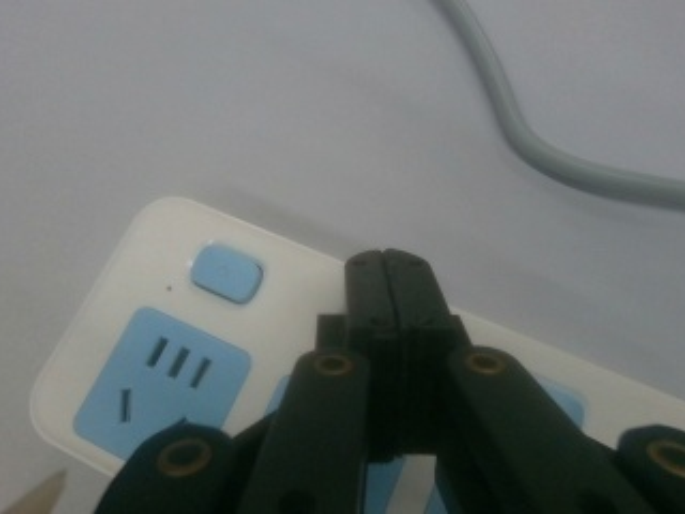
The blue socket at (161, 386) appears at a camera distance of 0.11 m.
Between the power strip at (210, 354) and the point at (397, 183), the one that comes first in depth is the power strip at (210, 354).
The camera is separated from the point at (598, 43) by 0.18 m.
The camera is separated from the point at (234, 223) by 0.13 m.
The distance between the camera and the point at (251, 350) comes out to 0.12 m.
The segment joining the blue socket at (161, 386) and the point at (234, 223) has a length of 0.05 m.
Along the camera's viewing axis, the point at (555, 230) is 0.15 m out.
